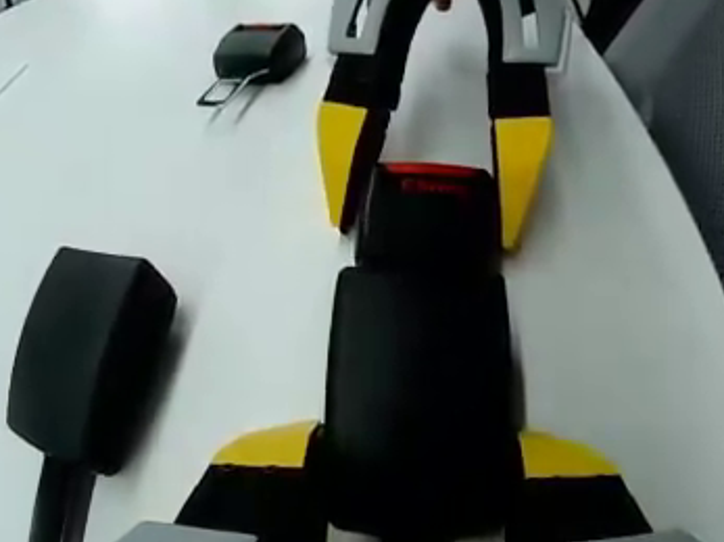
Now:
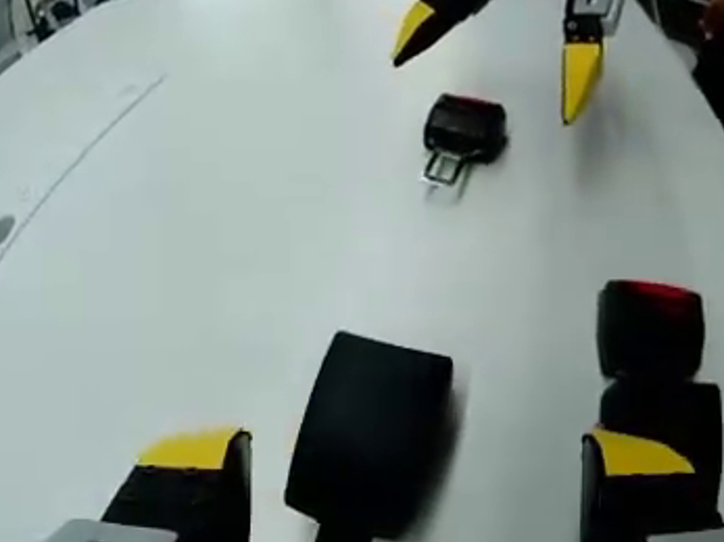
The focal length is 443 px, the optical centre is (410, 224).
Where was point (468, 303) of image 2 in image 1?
[226, 215]
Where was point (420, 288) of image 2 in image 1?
[182, 207]
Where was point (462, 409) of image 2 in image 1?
[200, 327]
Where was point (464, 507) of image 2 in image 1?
[192, 440]
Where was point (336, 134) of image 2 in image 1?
[149, 83]
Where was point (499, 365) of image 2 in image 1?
[247, 277]
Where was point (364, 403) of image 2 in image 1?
[74, 310]
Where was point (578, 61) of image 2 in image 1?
moved
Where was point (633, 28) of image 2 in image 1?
out of view
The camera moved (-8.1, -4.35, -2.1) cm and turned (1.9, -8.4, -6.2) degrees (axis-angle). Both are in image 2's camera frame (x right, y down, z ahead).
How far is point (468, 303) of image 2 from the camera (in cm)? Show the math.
Match in image 1: (226, 215)
Lens distortion: too large to triangulate
Depth ≈ 21.4 cm
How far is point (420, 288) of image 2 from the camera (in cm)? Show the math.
Match in image 1: (182, 207)
Lens distortion: too large to triangulate
Depth ≈ 22.1 cm
